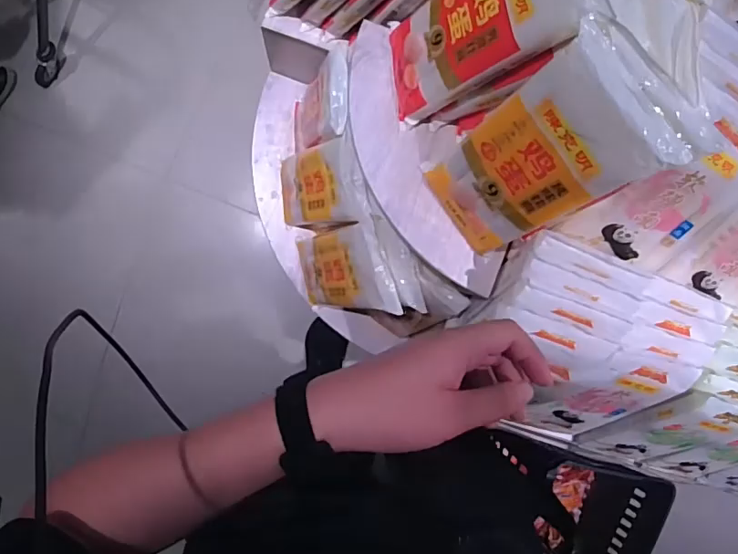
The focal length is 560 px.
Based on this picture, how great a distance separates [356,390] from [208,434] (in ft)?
0.344

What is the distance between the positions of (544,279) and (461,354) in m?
0.204

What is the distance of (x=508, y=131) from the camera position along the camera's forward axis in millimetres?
469

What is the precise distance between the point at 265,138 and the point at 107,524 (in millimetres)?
742

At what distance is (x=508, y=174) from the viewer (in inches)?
19.49

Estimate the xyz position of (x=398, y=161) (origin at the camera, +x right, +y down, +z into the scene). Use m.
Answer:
(0.032, -0.127, 0.609)

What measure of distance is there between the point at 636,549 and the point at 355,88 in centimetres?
135.1

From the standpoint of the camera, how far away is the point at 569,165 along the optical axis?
0.434 metres

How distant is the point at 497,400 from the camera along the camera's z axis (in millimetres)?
354

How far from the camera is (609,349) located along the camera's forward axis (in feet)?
1.792

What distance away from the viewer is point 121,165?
150.1 cm

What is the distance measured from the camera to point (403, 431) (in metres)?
0.340

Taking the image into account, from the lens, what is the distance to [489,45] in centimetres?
45.9

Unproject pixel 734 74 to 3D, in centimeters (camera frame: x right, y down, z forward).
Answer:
(32.6, -17.8, 40.1)

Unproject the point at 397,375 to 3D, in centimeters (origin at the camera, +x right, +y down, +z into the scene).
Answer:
(1.7, 6.2, 35.0)

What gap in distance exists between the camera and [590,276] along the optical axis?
52.9cm
